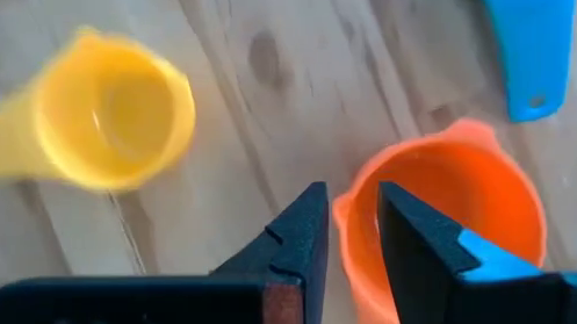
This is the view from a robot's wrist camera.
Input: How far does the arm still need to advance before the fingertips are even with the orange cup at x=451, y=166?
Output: 6.5 centimeters along the approach axis.
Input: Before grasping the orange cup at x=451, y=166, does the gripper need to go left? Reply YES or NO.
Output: NO
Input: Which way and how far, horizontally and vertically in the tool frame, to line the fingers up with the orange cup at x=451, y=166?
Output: You'd move 5.1 centimeters right and 2.1 centimeters down.
